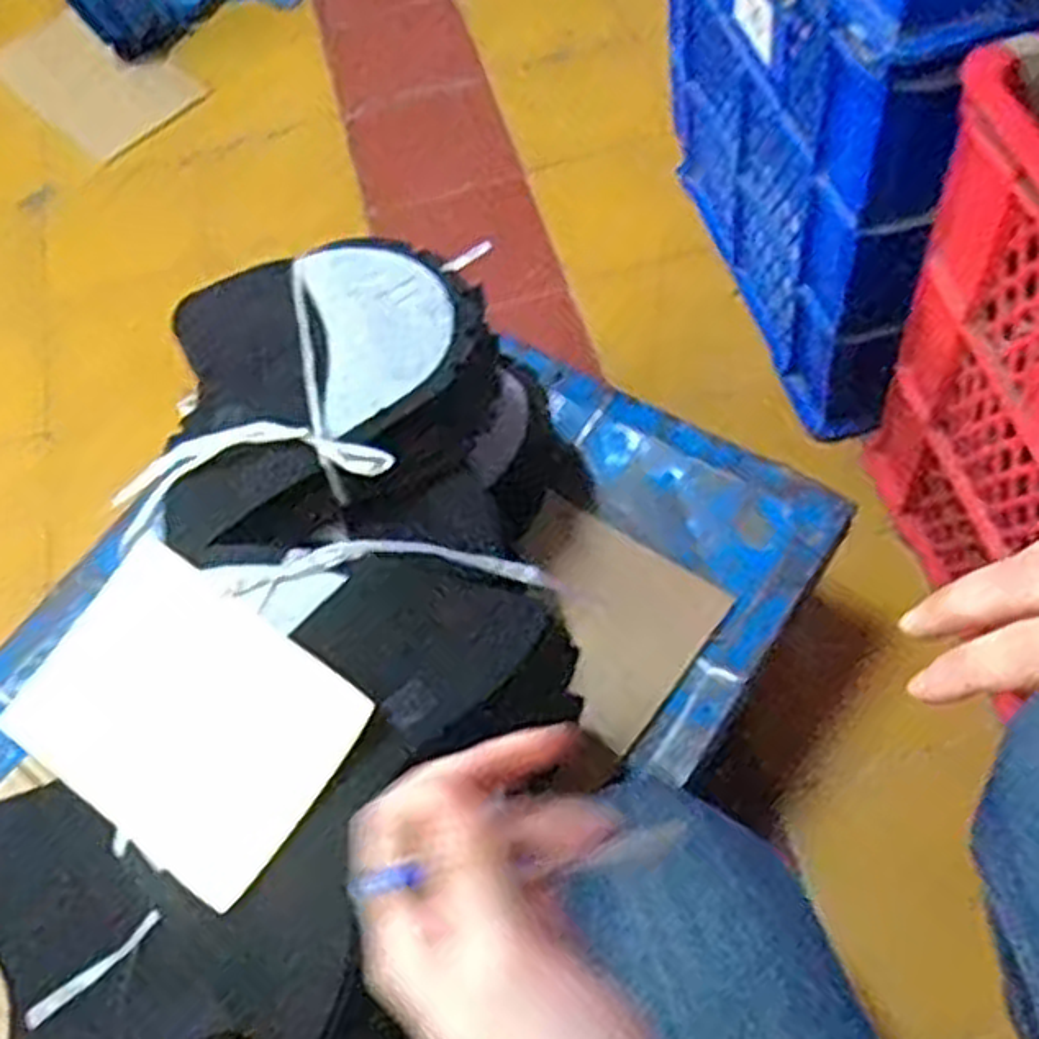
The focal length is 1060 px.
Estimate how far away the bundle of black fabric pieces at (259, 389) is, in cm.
68.4
